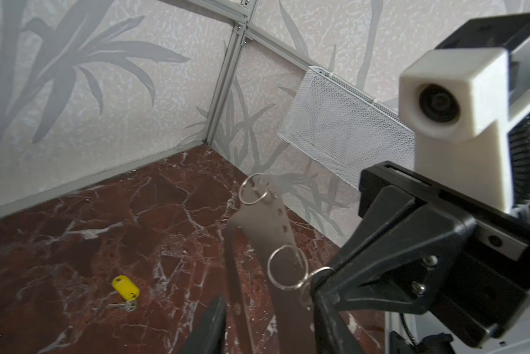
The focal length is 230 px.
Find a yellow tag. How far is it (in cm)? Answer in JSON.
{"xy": [123, 285], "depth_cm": 37.0}
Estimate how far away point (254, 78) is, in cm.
70.5
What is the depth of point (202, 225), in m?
0.531
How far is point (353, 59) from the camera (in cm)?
58.1
